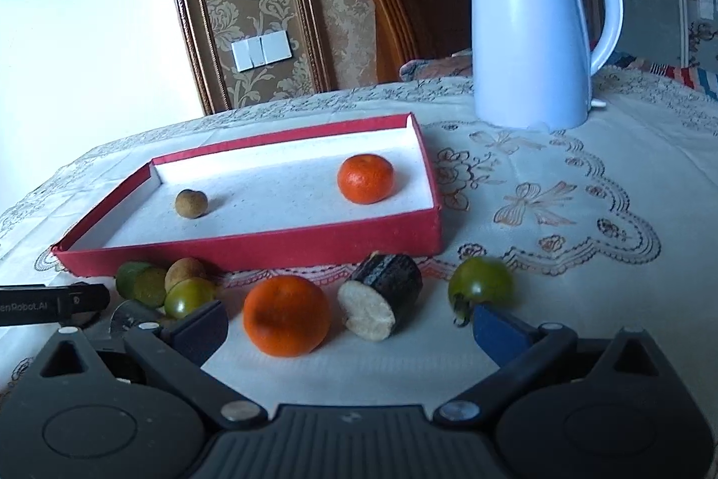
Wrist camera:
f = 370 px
Quick check: the tangerine located at (x=284, y=312) wider than 0.025 m?
A: Yes
B: No
Answer:
A
How far do you reckon the tangerine located at (x=284, y=312) is from the small tan fruit located at (x=190, y=204)?
A: 0.193 m
B: 0.323 m
C: 0.539 m
Answer:
A
